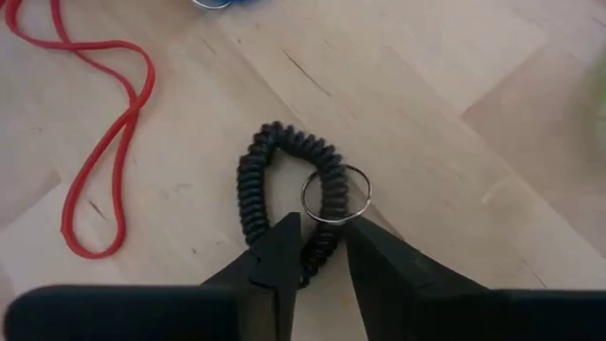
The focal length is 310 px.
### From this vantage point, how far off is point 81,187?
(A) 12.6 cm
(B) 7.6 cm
(A)

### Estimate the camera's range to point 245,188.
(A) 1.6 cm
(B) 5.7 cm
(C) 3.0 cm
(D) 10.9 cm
(D)

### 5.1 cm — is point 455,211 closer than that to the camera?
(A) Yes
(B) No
(B)

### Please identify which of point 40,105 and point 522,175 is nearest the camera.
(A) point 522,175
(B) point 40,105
(A)

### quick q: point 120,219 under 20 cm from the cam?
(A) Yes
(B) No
(A)

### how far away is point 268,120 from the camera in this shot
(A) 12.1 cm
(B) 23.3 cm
(A)

